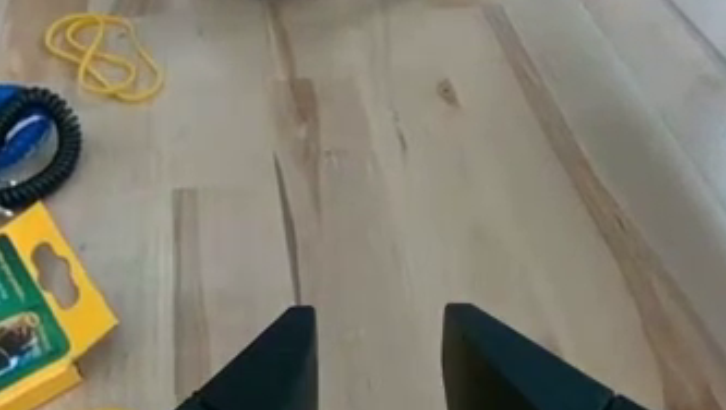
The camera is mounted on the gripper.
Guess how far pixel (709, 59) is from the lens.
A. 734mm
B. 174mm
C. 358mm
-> C.
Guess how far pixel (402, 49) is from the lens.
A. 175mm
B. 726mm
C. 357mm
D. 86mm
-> C.
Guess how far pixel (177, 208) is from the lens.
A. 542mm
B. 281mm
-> B.
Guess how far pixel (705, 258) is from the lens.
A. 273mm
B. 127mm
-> A.
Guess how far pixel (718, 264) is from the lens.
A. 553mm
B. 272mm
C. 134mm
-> B.
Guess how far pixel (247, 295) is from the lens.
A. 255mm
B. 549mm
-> A.
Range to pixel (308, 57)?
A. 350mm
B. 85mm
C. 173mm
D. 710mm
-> A.
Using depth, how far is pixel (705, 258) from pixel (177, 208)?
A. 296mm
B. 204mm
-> B.
